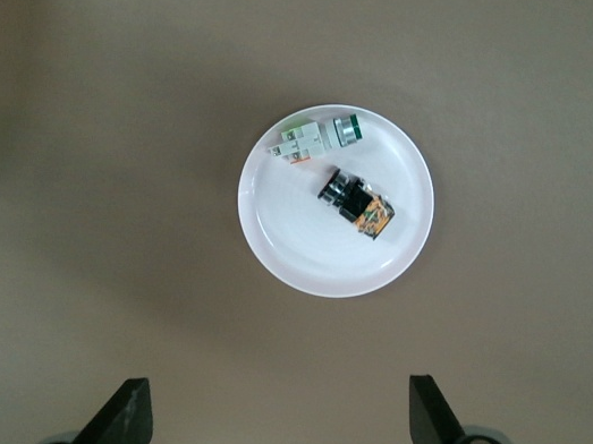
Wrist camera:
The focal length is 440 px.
**What's the camera depth reading for the spot at <184, 138>? Answer in a sentence.**
From where the picture was taken, the spot at <184, 138> is about 44.0 centimetres away.

**If I drew a straight line from the spot at <188, 136> to the spot at <517, 80>, how long would it be? Answer in a sentence.**
The direct distance between the spot at <188, 136> and the spot at <517, 80> works out to 30.8 centimetres.

**i need the depth for the spot at <188, 136>
Answer in a sentence.**
From the viewpoint of this photo, the spot at <188, 136> is 43.9 centimetres away.

